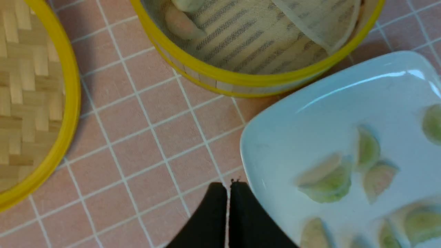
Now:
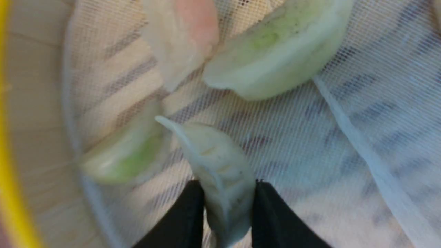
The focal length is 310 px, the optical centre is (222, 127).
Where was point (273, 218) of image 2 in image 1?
on the gripper
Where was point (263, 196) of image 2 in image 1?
on the gripper
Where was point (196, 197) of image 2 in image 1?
on the gripper
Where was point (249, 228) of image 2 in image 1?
on the gripper
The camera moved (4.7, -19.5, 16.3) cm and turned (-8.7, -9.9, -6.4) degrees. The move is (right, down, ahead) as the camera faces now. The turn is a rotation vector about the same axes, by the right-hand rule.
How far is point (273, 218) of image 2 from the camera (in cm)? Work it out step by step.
Match in image 1: it moves with the camera, so can't triangulate
Depth by eye ≈ 8.7 cm
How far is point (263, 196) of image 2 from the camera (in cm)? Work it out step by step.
Match in image 1: it moves with the camera, so can't triangulate
Depth by eye ≈ 10.1 cm
